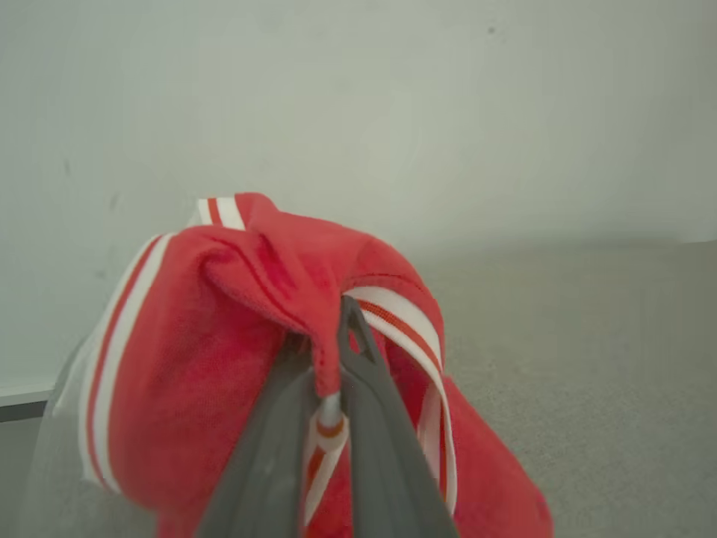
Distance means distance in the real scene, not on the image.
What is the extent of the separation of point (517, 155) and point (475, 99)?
0.330 feet

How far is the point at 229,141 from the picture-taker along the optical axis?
0.36 metres

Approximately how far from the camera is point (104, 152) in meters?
0.33

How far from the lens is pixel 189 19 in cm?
29.1

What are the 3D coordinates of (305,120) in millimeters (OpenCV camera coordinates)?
(-53, -145, 365)

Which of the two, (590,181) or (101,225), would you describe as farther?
(590,181)

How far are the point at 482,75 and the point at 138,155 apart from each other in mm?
350

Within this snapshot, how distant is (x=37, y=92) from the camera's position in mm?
286

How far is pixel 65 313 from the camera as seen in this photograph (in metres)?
0.41

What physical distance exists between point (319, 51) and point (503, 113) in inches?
8.51

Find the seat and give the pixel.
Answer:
[611,359]

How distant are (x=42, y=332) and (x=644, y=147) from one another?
820 mm

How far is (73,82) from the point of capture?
0.29 meters

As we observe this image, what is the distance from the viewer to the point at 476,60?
0.38m

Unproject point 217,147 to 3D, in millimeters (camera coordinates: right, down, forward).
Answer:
(-138, -118, 356)

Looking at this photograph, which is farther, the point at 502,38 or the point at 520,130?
the point at 520,130

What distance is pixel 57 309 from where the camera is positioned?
40.6 cm

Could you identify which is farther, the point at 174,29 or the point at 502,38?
the point at 502,38
